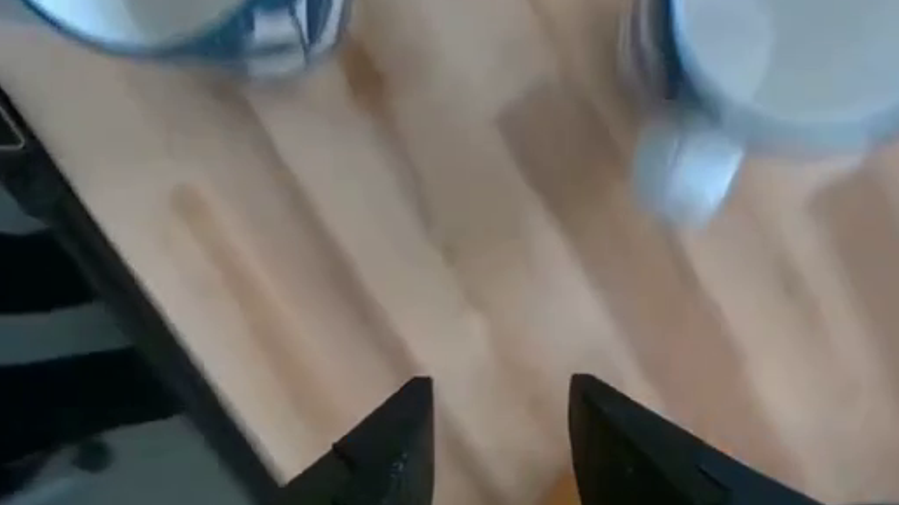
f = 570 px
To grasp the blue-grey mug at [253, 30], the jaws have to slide left.
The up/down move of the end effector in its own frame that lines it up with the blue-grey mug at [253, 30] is 72 millimeters up.
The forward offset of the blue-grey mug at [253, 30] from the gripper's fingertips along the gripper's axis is 80 millimeters.
